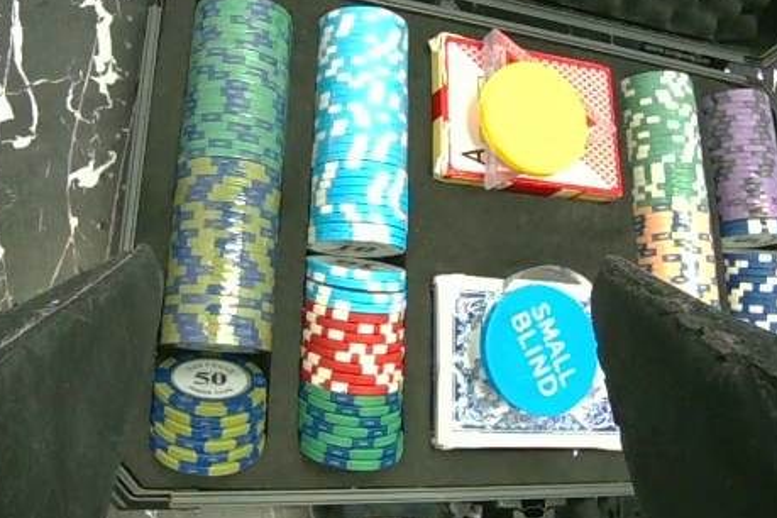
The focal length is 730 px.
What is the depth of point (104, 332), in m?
0.123
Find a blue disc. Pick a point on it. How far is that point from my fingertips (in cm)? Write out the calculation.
Where the fingertips would meet: pixel (369, 272), depth: about 14.9 cm
Blue disc: pixel (540, 351), depth: about 27.9 cm
Forward = object depth - fingertip depth = 27.9 - 14.9 = 13.0 cm
Right of the fingertips: about 6.3 cm
Down from the fingertips: about 4.6 cm
Total distance = sqrt(forward^2 + right^2 + down^2) = sqrt(13.0^2 + 6.3^2 + 4.6^2) = 15.2 cm
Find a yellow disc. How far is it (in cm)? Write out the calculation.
Position in the image: (530, 105)
Opposite edges: (492, 78), (575, 161)
Size in the image = sqrt((575 - 492)^2 + (161 - 78)^2) = 117 px
True size: about 4.9 cm
Distance = focal length * true size / size in the image = 730 * 4.9 / 117 = 30.6 cm
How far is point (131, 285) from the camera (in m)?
0.136
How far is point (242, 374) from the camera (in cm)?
25.7
